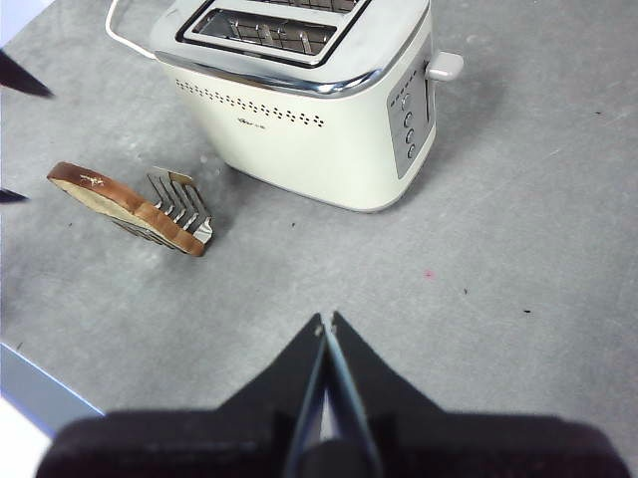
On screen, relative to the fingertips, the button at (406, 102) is higher.
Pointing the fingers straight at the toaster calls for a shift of 1.3 centimeters left and 5.1 centimeters up.
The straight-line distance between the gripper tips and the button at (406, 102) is 29.6 centimeters.
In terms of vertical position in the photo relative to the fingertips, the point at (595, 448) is further down.
